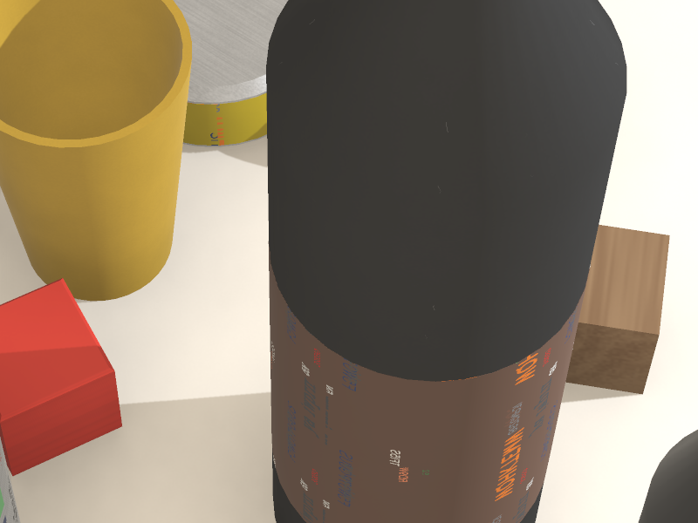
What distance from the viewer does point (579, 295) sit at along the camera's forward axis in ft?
1.926

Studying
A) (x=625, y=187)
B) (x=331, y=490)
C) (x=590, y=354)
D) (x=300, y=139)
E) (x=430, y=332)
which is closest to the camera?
(x=300, y=139)

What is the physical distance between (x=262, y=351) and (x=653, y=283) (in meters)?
0.137

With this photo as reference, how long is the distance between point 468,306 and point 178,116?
0.182 metres

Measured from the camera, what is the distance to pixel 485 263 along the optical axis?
0.529 m

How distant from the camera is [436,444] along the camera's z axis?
23.82 inches

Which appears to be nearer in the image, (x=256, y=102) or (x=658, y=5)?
(x=256, y=102)

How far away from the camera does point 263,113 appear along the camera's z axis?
31.12 inches

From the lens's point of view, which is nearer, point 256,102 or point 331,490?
point 331,490

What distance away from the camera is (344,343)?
0.572m

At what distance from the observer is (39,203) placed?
70.9 cm

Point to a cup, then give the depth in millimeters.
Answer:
[85,91], 754 millimeters

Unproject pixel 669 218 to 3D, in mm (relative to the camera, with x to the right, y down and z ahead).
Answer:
(116, -16, 792)

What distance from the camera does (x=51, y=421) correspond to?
713 mm

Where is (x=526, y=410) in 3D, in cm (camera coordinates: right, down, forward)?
(4.9, 4.2, 60.9)

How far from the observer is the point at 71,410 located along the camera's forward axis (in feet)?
2.344

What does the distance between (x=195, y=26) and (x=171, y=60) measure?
0.077 metres

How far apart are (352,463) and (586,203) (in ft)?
0.419
